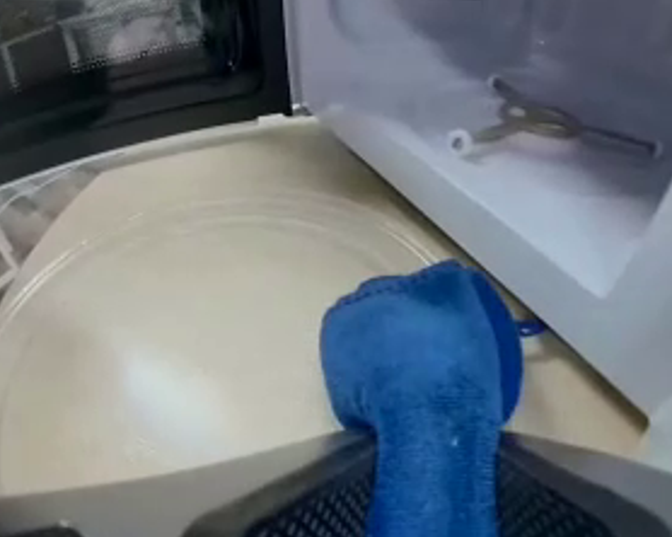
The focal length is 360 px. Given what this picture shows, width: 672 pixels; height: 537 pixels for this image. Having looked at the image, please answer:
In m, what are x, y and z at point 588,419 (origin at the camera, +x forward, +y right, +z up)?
(0.113, 0.094, -0.061)

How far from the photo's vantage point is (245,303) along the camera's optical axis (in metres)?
0.18

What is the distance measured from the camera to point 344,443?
9.9 cm

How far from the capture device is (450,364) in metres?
0.10

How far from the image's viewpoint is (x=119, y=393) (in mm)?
149

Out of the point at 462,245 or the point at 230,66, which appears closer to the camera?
the point at 462,245

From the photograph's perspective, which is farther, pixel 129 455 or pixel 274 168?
pixel 274 168

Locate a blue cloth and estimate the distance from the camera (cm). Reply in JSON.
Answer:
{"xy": [424, 410], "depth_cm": 9.3}

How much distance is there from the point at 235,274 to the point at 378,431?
12.1 cm

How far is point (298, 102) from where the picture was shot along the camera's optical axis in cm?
30.7

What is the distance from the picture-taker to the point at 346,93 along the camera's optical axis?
0.892ft

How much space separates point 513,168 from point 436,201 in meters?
0.05

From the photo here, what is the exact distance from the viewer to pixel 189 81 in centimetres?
27.9

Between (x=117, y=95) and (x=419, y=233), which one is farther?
(x=117, y=95)

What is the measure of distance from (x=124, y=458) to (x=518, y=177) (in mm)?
219

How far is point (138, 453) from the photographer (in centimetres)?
13.0

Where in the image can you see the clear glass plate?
(138, 359)

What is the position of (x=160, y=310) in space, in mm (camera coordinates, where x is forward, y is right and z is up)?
(180, -87, -21)

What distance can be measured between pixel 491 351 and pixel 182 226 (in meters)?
0.20
